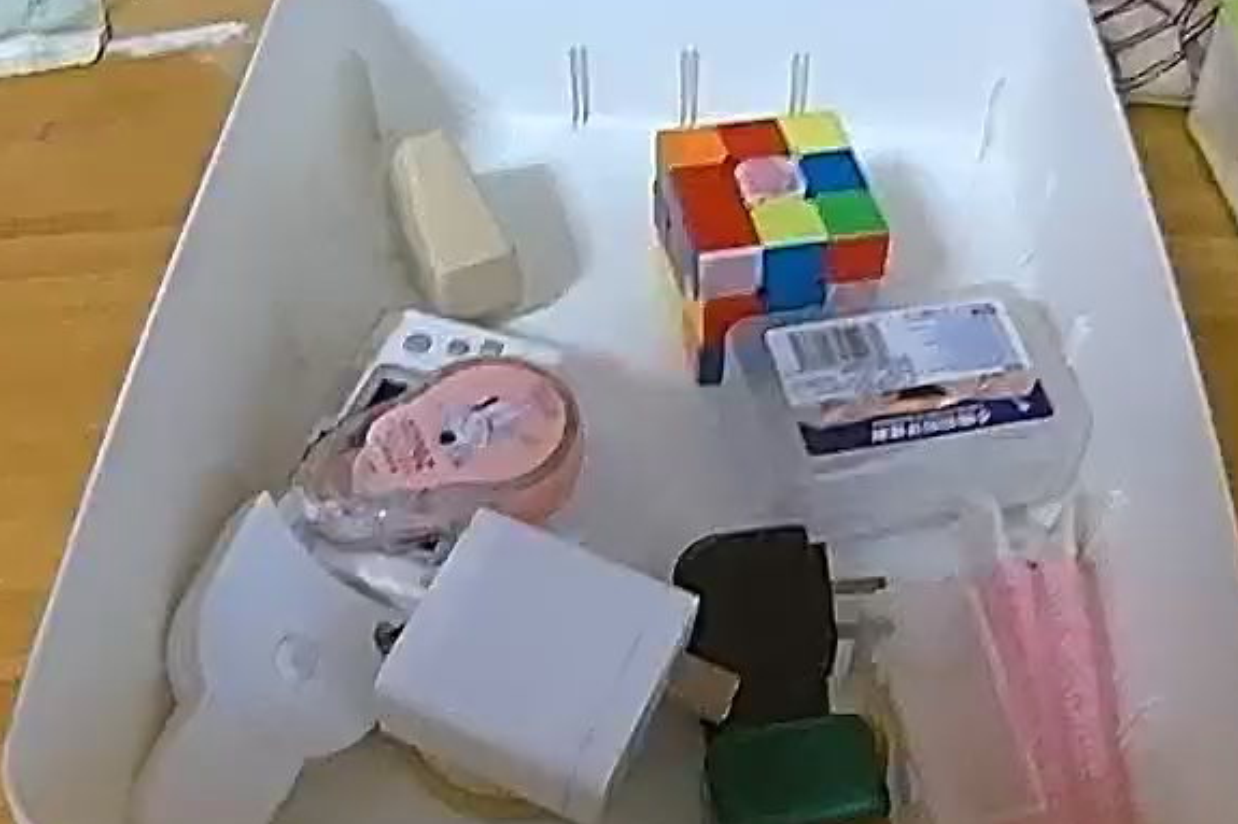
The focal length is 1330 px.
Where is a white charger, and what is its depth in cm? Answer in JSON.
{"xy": [539, 668], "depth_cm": 28.5}
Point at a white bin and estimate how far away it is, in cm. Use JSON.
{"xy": [1202, 442], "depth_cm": 25.7}
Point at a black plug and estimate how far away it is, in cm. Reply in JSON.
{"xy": [761, 624], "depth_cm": 31.2}
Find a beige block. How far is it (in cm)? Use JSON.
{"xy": [453, 220], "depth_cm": 37.4}
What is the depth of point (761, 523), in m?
0.353
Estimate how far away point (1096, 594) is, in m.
0.308
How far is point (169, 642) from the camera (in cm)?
30.0
